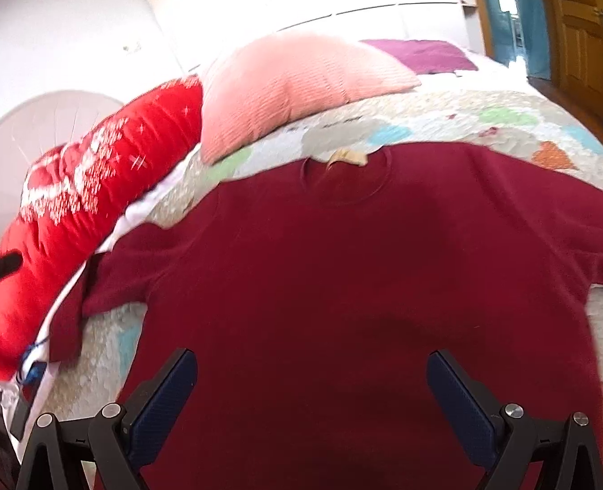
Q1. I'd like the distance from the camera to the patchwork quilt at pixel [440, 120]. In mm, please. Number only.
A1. 320

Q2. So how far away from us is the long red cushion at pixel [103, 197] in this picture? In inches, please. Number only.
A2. 16.7

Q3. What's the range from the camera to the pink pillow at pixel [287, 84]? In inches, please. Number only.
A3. 16.0

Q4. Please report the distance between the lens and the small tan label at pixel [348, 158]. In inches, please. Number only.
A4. 11.8

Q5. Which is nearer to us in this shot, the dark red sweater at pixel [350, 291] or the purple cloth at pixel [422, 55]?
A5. dark red sweater

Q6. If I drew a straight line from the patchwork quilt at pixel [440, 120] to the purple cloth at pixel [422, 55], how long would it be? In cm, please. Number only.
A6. 39.9

